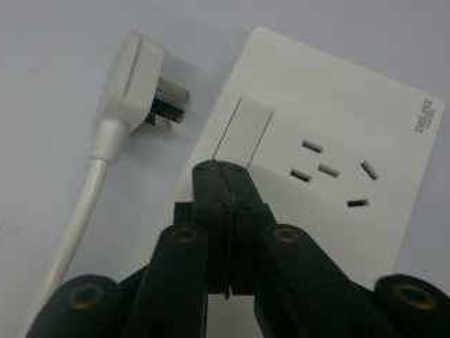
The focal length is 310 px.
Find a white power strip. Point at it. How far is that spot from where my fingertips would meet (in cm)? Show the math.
Where the fingertips would meet: pixel (214, 186), depth ~ 11.2 cm
White power strip: pixel (326, 127), depth ~ 12.0 cm
Ahead = object depth - fingertip depth = 12.0 - 11.2 = 0.8 cm
Right of the fingertips ~ 4.5 cm
Down from the fingertips ~ -2.3 cm
Distance = sqrt(ahead**2 + right**2 + down**2) = sqrt(0.8**2 + 4.5**2 + (-2.3)**2) = 5.1 cm
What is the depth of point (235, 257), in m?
0.076
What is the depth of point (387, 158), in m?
0.117
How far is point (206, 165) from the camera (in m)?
0.098
